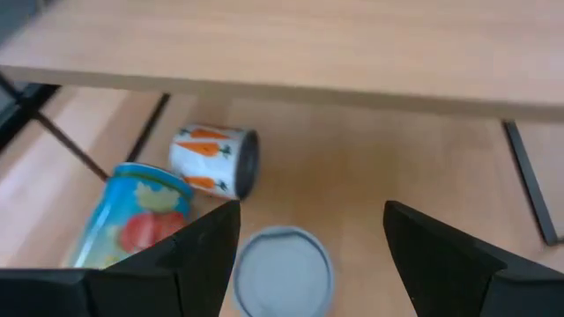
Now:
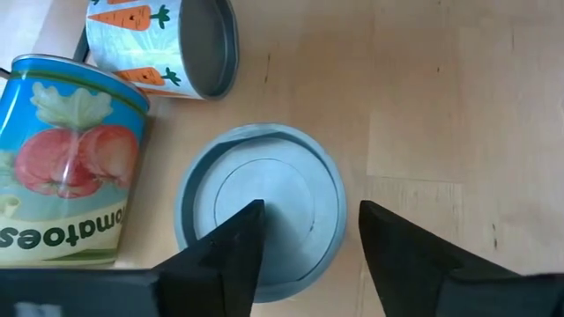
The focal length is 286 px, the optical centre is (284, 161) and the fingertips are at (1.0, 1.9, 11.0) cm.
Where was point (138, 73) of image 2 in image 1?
[199, 180]
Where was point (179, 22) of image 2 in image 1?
[236, 157]
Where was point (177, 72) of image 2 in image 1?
[227, 183]
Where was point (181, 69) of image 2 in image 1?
[230, 182]
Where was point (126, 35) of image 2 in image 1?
[199, 158]
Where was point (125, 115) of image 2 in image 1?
[183, 205]
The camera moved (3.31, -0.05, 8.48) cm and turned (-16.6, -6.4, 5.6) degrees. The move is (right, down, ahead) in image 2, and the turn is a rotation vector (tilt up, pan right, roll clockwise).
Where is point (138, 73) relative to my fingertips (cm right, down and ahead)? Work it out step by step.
In image 1: (199, 180)
Lens distortion: small
Corrected for the turn = (199, 180) rotated by (16.6, 6.4, -5.6) degrees = (230, 103)
Parallax in x = 230 - 138 = 92 px
Pixels from centre = 230 - 284 = -54 px
Depth = (focal length * move right - pixels from centre * move ahead) / parallax = (286 * 3.31 - (-54) * 8.48) / 92 = (946.66 - (-457.92)) / 92 = 1404.58 / 92 = 15.3 cm
Right of the camera = (x - centre x) * depth / focal length = (138 - 284) * 15.3 / 286 = -7.8 cm
Down from the camera = (y - centre y) * depth / focal length = (73 - 161) * 15.3 / 286 = -4.7 cm
Offset = (right, down, depth) - fingertips = (-7.8, -4.7, 15.3) - (1.0, 1.9, 11.0) = (-8.8, -6.6, 4.3) cm
Between the fingers? no
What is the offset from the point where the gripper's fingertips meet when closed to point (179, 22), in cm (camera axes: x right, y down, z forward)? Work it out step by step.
In image 1: (236, 157)
Lens distortion: small
Corrected for the turn = (236, 157) rotated by (16.6, 6.4, -5.6) degrees = (263, 75)
Parallax in x = 263 - 179 = 84 px
Pixels from centre = 263 - 284 = -21 px
Depth = (focal length * move right - pixels from centre * move ahead) / parallax = (286 * 3.31 - (-21) * 8.48) / 84 = (946.66 - (-178.08)) / 84 = 1124.74 / 84 = 13.4 cm
Right of the camera = (x - centre x) * depth / focal length = (179 - 284) * 13.4 / 286 = -4.9 cm
Down from the camera = (y - centre y) * depth / focal length = (22 - 161) * 13.4 / 286 = -6.5 cm
Offset = (right, down, depth) - fingertips = (-4.9, -6.5, 13.4) - (1.0, 1.9, 11.0) = (-5.9, -8.4, 2.4) cm
Between the fingers? no
